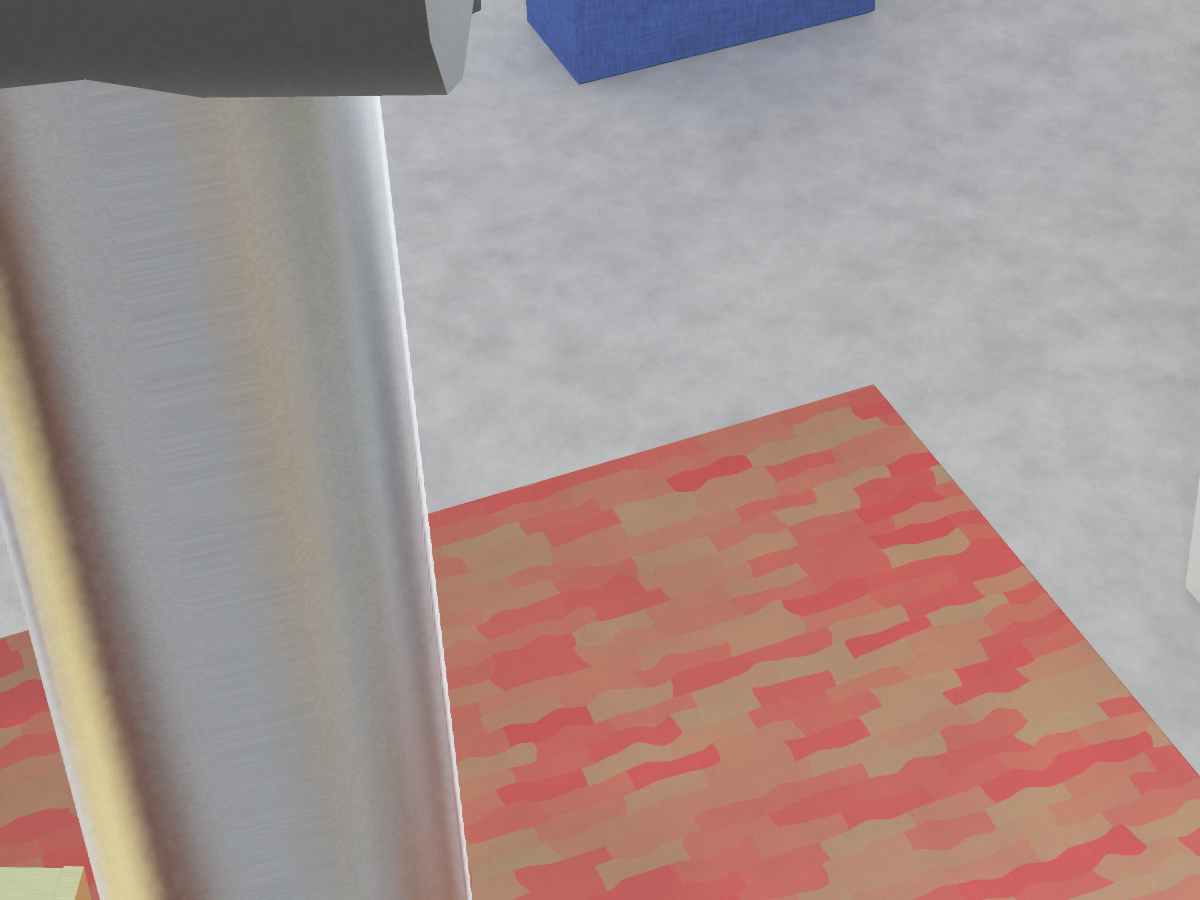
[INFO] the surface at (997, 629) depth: 131.4 cm
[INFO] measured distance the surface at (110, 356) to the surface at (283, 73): 6.8 cm
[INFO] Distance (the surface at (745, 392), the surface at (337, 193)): 250.4 cm
